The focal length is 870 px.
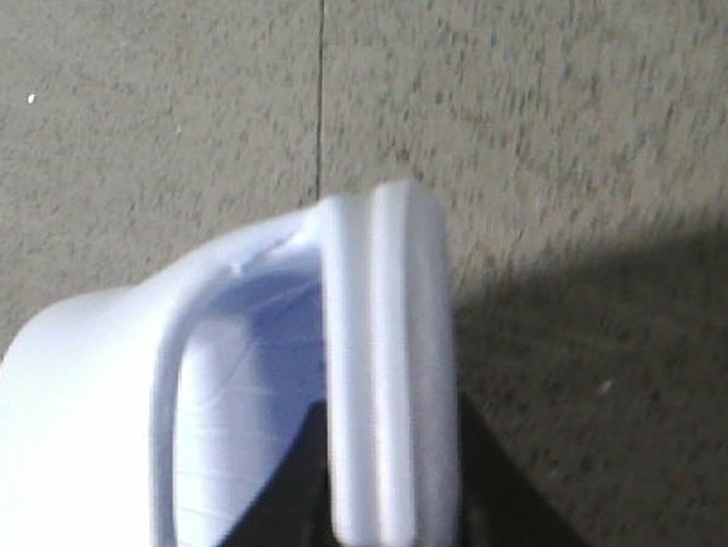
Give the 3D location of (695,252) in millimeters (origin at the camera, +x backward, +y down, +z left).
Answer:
(-236, -6, -89)

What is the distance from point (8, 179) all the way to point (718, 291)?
0.443m

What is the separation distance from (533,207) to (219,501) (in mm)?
150

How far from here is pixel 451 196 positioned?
298 mm

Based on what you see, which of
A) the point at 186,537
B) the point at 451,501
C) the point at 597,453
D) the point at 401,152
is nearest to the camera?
the point at 451,501

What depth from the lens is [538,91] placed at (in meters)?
0.286

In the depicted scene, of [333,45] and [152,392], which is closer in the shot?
[152,392]

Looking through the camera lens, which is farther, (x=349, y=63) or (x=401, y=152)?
(x=349, y=63)

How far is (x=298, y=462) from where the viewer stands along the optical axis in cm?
9.6

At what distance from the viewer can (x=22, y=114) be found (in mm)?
552

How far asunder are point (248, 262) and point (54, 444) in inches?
2.16

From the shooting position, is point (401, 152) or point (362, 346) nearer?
point (362, 346)

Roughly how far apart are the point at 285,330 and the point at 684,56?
0.536 feet

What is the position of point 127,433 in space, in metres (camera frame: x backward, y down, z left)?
(-0.149, 0.027, 0.040)

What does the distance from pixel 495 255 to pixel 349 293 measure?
195 mm

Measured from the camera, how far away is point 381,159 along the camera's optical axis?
1.070ft

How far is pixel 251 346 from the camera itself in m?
0.161

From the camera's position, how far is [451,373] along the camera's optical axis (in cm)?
9.2

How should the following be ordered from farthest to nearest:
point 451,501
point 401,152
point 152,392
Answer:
1. point 401,152
2. point 152,392
3. point 451,501

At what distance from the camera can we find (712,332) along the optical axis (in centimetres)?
22.7

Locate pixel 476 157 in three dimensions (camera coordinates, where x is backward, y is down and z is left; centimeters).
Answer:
(-29.6, -3.9, -3.8)

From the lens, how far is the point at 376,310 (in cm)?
8.9
